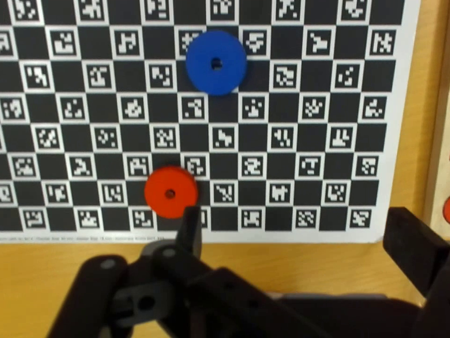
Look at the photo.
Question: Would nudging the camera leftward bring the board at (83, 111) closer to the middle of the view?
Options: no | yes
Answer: yes

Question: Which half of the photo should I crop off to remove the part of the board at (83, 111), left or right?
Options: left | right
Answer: left

